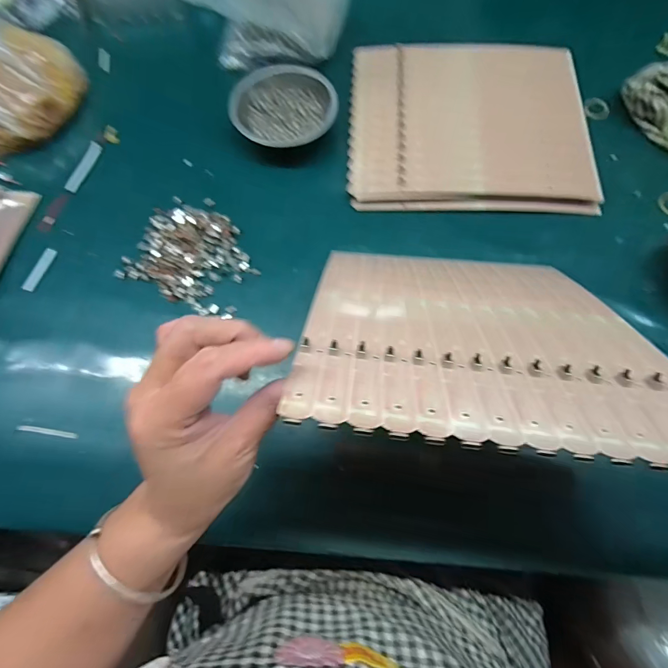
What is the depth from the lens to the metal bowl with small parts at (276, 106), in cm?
48.5
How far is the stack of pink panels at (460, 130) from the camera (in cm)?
48.1
